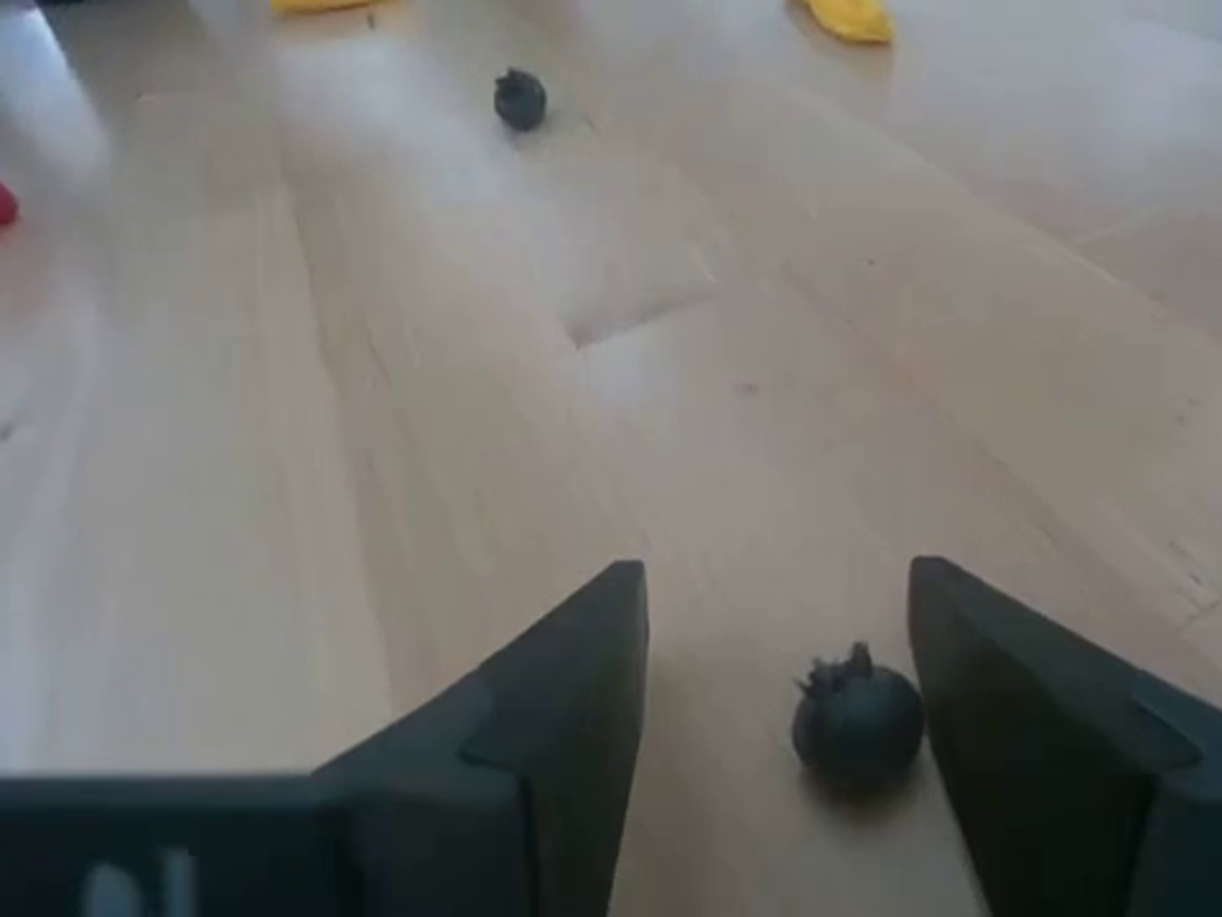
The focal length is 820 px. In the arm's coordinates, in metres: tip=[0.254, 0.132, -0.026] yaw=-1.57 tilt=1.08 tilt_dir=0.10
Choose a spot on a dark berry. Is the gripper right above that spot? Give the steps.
Dark berry: at (859, 722)
Going straight down, the gripper lands at: (794, 593)
Error right in the picture: about 0.007 m
Error up in the picture: about -0.021 m
Picture right, in the arm's axes = (cos(yaw), sin(yaw)) = (cos(-1.57), sin(-1.57)) = (0.001, -1.000)
Picture up, in the arm's axes = (-sin(yaw), cos(yaw)) = (1.000, 0.001)
Move = error right * picture right + error up * picture up = 0.007 * (0.001, -1.000) + (-0.021) * (1.000, 0.001) = (-0.021, -0.007) m
New position = tip + move = (0.254, 0.132) + (-0.021, -0.007) = (0.233, 0.125) m
Distance to move = sqrt((-0.021)^2 + (-0.007)^2) = 0.022 m
Lined up (within 0.02 m)? 0.022 >= 0.02, so no
